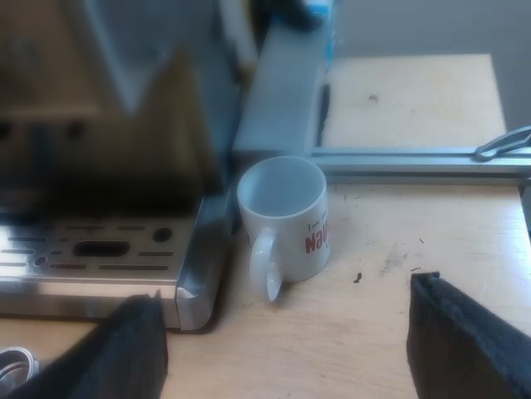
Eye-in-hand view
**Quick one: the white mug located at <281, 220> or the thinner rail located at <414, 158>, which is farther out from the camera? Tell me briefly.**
That would be the thinner rail.

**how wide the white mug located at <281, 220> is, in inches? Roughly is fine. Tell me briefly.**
Approximately 3 in.

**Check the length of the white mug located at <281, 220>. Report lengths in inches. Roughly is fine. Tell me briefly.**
5 in end to end.

